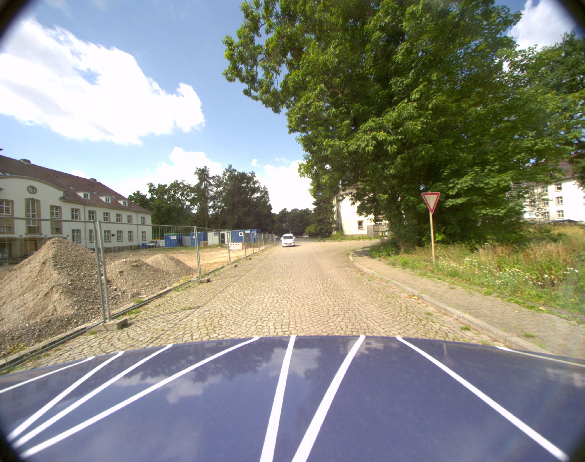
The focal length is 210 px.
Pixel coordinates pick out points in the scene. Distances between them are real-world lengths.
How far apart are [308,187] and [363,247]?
37.3 ft

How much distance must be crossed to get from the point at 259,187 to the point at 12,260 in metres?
49.9

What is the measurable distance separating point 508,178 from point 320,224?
40795 mm

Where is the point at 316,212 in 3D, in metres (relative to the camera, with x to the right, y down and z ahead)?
(5.35, -4.83, 48.57)

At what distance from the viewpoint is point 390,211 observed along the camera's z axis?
10.3 metres

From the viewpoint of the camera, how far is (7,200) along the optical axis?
90.7ft

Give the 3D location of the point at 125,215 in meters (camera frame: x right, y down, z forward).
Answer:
(-38.39, -3.97, 46.99)

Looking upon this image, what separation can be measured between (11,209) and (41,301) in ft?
133

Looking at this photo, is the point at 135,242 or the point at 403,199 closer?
the point at 403,199

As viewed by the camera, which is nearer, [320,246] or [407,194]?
[407,194]

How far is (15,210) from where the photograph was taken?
28334 mm

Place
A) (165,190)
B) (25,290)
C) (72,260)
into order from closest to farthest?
(25,290) < (72,260) < (165,190)

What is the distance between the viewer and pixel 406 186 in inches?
376

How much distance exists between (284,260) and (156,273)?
7.19 m

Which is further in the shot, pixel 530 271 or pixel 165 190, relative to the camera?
pixel 165 190

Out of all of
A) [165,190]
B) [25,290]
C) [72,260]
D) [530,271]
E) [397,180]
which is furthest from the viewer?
[165,190]

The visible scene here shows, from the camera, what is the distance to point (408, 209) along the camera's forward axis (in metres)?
9.73

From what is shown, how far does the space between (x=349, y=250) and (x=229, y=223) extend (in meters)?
45.7

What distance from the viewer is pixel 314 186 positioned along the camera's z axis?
11.6 metres

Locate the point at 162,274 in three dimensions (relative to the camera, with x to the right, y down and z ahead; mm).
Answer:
(-5774, 1804, 9066)

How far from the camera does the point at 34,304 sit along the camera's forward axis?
4851mm

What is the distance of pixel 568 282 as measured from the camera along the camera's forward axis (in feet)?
12.8

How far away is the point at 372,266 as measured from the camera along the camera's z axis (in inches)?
379
